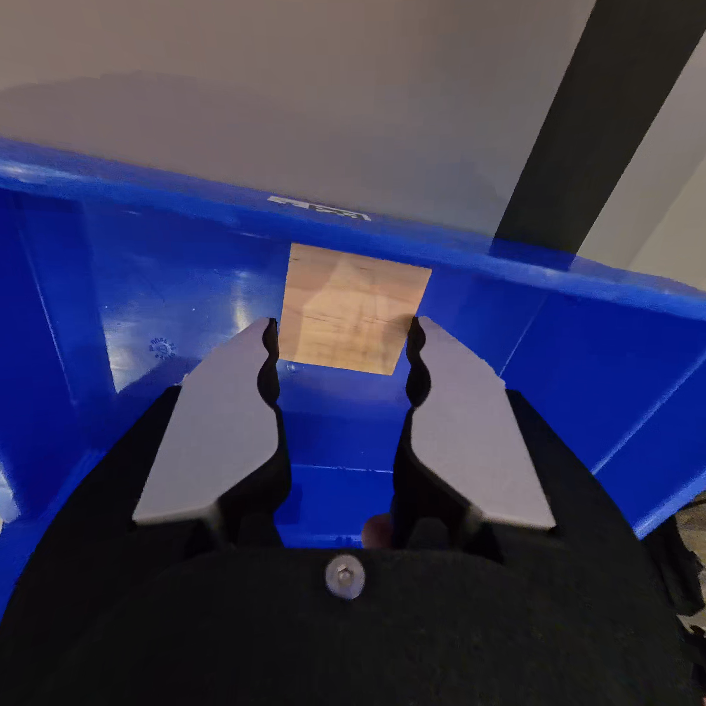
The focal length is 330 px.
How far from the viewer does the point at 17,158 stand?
0.050 m

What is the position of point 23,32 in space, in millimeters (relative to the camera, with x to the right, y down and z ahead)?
(-117, -113, 112)

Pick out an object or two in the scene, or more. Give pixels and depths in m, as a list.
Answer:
- blue bin [118, 251]: 0.153 m

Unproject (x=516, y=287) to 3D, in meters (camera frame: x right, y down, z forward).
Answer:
(0.089, -0.036, 0.183)

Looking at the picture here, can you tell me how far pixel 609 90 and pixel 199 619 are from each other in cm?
21.4

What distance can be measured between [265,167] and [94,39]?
0.069 m

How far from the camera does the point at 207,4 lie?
113mm

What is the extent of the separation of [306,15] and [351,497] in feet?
0.844

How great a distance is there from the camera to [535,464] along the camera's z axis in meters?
0.072

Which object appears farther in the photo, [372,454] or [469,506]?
[372,454]

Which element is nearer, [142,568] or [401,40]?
[142,568]

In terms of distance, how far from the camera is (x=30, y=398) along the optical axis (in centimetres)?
16.6

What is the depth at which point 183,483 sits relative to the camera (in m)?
0.065

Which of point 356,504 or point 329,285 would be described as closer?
point 329,285

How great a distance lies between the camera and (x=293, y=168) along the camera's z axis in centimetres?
14.4

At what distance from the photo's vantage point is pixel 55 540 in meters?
0.055

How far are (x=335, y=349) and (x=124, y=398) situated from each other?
153 mm

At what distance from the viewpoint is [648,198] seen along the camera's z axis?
166mm
